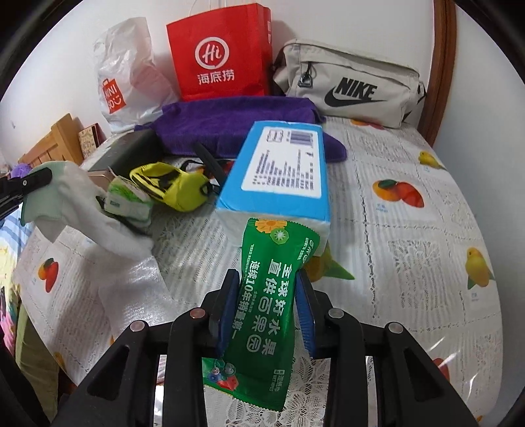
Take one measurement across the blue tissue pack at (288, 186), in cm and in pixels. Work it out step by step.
True size ≈ 8.4 cm
Edge pixels: (227, 179), (328, 191)
Apparent size = √((328 - 227)² + (191 - 179)²) = 102 px
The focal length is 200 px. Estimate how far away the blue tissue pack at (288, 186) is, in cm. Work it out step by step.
Depth = focal length · true size / apparent size = 200 · 8.4 / 102 = 16.5 cm
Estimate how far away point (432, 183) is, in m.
0.245
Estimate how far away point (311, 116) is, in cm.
30.9
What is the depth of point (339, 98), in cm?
35.1
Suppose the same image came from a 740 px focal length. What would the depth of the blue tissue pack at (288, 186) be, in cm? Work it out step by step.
Depth = focal length · true size / apparent size = 740 · 8.4 / 102 = 60.9 cm
